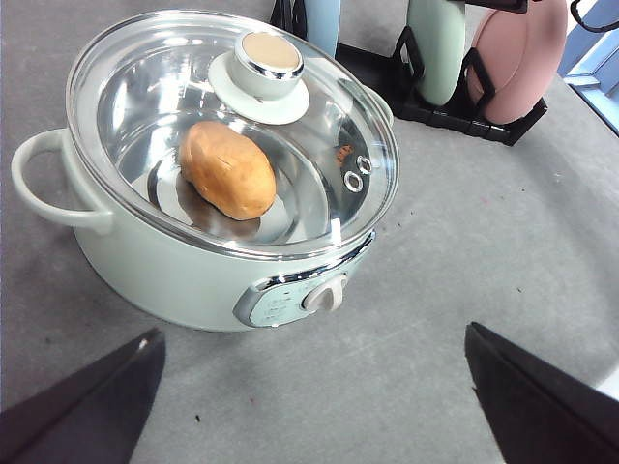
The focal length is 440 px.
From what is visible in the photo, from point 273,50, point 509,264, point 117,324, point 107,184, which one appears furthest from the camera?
point 509,264

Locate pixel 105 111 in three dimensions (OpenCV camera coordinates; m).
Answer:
(-0.153, -0.085, 0.314)

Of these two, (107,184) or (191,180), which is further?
(191,180)

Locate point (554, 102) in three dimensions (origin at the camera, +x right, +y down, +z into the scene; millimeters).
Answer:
(460, -254, 874)

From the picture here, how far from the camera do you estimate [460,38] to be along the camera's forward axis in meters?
0.54

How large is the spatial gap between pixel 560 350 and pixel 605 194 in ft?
1.21

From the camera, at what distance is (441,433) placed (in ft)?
1.31

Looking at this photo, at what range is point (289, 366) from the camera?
1.252ft

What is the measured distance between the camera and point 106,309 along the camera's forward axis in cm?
35.4

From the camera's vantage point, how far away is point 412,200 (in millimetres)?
560

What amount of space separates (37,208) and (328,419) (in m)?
0.27

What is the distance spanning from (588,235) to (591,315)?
151mm

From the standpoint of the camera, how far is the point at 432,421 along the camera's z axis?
0.40 metres

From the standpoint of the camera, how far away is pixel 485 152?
0.68 meters

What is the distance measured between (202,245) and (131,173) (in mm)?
155

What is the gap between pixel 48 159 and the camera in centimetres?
41.0

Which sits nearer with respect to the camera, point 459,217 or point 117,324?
point 117,324

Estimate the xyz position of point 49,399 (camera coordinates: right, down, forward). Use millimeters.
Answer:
(-53, 33, 86)

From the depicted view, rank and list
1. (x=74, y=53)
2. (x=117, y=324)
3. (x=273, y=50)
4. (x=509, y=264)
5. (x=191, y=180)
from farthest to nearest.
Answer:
(x=509, y=264), (x=74, y=53), (x=191, y=180), (x=117, y=324), (x=273, y=50)

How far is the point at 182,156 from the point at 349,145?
146 millimetres

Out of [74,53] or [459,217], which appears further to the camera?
[459,217]

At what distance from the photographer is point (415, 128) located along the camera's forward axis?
2.145ft

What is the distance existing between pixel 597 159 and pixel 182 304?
0.80 meters
